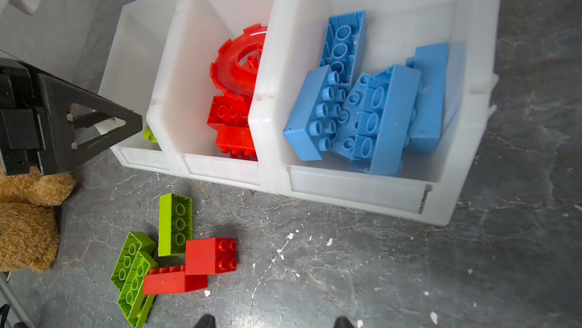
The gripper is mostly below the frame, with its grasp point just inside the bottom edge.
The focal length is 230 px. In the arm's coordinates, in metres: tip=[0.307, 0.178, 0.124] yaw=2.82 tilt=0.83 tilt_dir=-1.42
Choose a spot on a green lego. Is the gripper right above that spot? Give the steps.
Green lego: at (174, 205)
Spot straight below the gripper: (340, 293)
Offset right in the picture: about -0.174 m
Offset up in the picture: about 0.078 m
Picture right, in the arm's axes = (cos(yaw), sin(yaw)) = (cos(2.82), sin(2.82)) = (-0.949, 0.316)
Picture up, in the arm's axes = (-sin(yaw), cos(yaw)) = (-0.316, -0.949)
Move = offset right * picture right + offset up * picture up = -0.174 * (-0.949, 0.316) + 0.078 * (-0.316, -0.949) = (0.140, -0.129) m
Goal = tip + move = (0.307, 0.178) + (0.140, -0.129) = (0.447, 0.049) m
Distance to move = sqrt(0.140^2 + (-0.129)^2) = 0.190 m
Lined up (within 0.02 m)? 0.190 >= 0.02, so no
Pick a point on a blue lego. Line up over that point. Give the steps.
Blue lego: at (310, 124)
Spot straight below the gripper: (340, 293)
Offset right in the picture: about 0.001 m
Offset up in the picture: about 0.108 m
Picture right, in the arm's axes = (cos(yaw), sin(yaw)) = (cos(2.82), sin(2.82)) = (-0.949, 0.316)
Picture up, in the arm's axes = (-sin(yaw), cos(yaw)) = (-0.316, -0.949)
Move = offset right * picture right + offset up * picture up = 0.001 * (-0.949, 0.316) + 0.108 * (-0.316, -0.949) = (-0.035, -0.102) m
Goal = tip + move = (0.307, 0.178) + (-0.035, -0.102) = (0.272, 0.076) m
Distance to move = sqrt((-0.035)^2 + (-0.102)^2) = 0.108 m
Lined up already (within 0.02 m)? 0.108 >= 0.02, so no
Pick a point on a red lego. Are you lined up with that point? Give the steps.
Red lego: at (211, 254)
Spot straight below the gripper: (340, 293)
Offset right in the picture: about -0.110 m
Offset up in the picture: about 0.028 m
Picture right, in the arm's axes = (cos(yaw), sin(yaw)) = (cos(2.82), sin(2.82)) = (-0.949, 0.316)
Picture up, in the arm's axes = (-sin(yaw), cos(yaw)) = (-0.316, -0.949)
Move = offset right * picture right + offset up * picture up = -0.110 * (-0.949, 0.316) + 0.028 * (-0.316, -0.949) = (0.096, -0.061) m
Goal = tip + move = (0.307, 0.178) + (0.096, -0.061) = (0.403, 0.117) m
Distance to move = sqrt(0.096^2 + (-0.061)^2) = 0.114 m
Lined up (within 0.02 m)? 0.114 >= 0.02, so no
